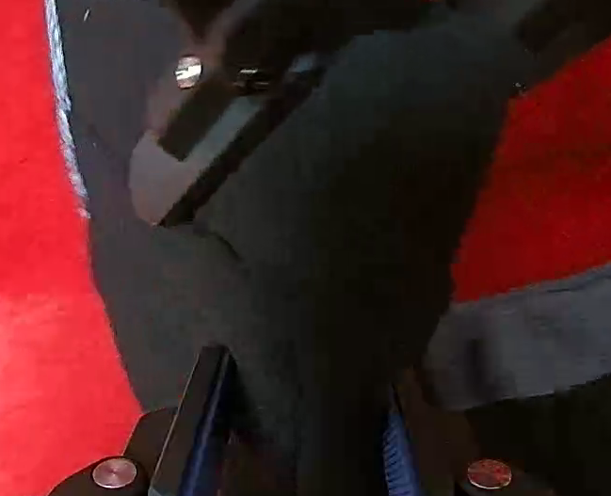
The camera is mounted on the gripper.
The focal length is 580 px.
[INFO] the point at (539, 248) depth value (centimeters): 38.8
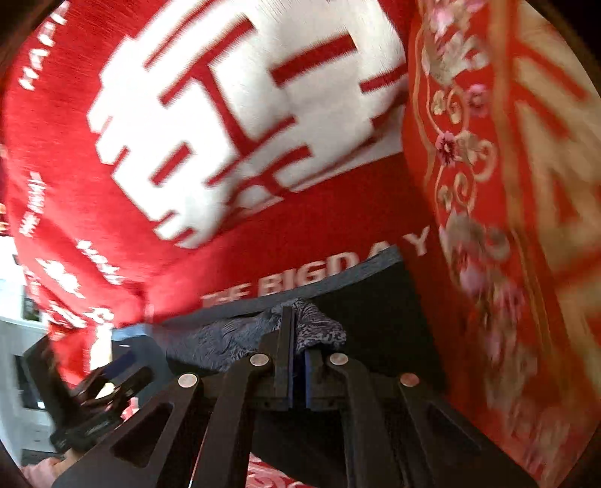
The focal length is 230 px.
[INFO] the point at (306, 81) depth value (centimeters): 14.9
